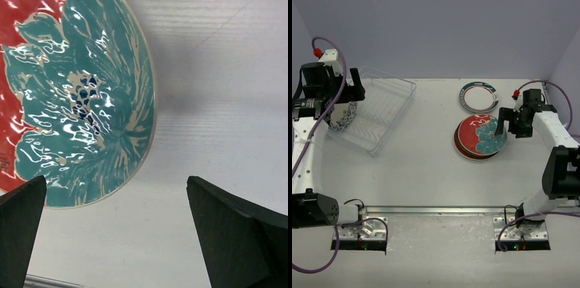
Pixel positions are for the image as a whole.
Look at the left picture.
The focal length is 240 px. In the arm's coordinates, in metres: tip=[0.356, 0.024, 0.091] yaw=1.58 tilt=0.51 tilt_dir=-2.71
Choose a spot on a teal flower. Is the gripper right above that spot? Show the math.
Teal flower: pixel (43, 90)
Going straight down, the gripper lands at: (127, 155)
Gap right in the picture ≈ -0.075 m
Gap up in the picture ≈ 0.047 m
Picture right, in the arm's axes = (cos(yaw), sin(yaw)) = (cos(1.58), sin(1.58)) = (-0.009, 1.000)
Picture up, in the arm's axes = (-sin(yaw), cos(yaw)) = (-1.000, -0.009)
Move = gap right × picture right + gap up × picture up = -0.075 × (-0.009, 1.000) + 0.047 × (-1.000, -0.009) = (-0.046, -0.075) m
Target = tip + move = (0.356, 0.024) + (-0.046, -0.075) = (0.310, -0.051) m
Length of the move = √((-0.046)² + (-0.075)²) = 0.088 m
Lined up (within 0.02 m)? 0.088 ≥ 0.02, so no
